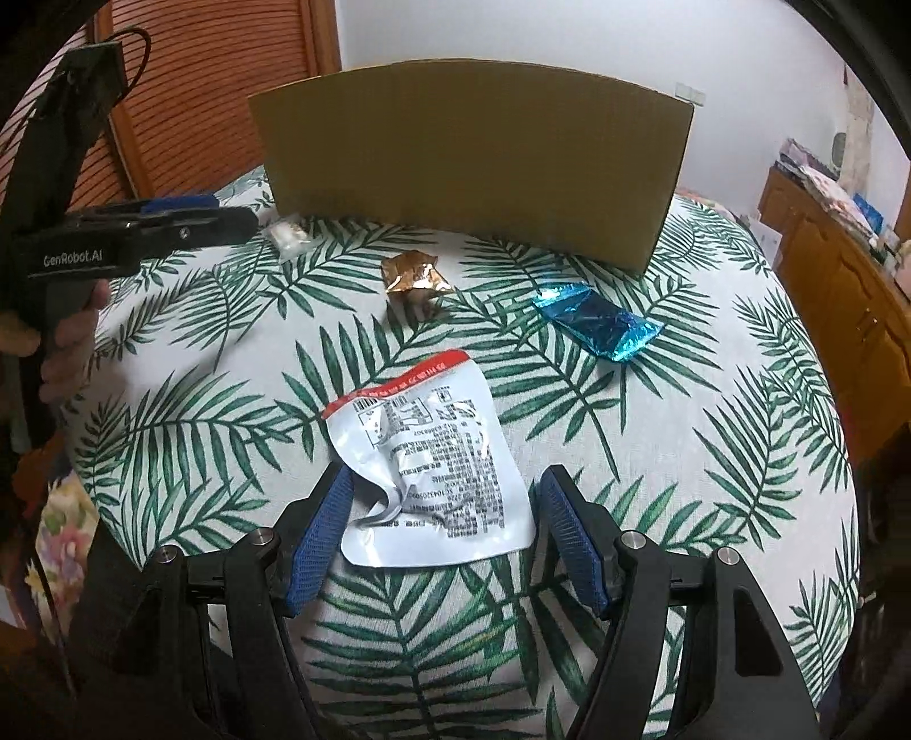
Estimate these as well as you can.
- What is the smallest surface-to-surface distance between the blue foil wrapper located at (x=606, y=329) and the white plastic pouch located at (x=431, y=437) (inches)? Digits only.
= 2.3
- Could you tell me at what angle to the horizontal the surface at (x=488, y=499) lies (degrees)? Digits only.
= 33
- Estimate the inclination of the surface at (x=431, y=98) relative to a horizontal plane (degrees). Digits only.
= 87
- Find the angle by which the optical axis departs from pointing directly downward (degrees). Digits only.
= 39
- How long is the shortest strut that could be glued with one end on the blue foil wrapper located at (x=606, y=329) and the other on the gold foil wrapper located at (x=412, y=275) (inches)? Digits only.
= 1.7
